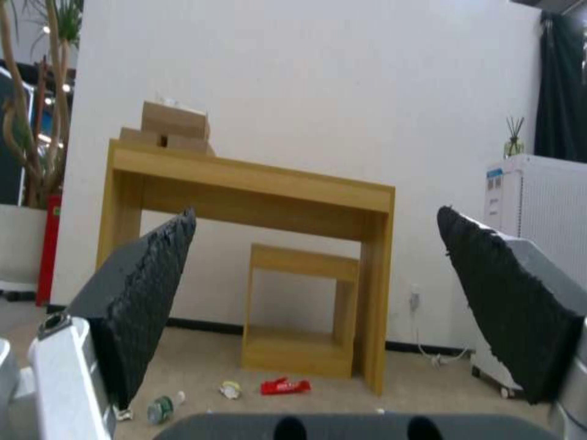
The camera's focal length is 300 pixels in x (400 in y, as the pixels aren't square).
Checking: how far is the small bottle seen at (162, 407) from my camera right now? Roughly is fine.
1.0 m
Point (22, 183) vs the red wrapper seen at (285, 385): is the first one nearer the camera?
No
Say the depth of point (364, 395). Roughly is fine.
1.4 m
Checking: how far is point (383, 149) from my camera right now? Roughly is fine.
2.1 m
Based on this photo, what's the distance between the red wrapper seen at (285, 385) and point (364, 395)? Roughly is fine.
0.4 m
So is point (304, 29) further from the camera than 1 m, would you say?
Yes
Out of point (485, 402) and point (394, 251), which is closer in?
Point (485, 402)
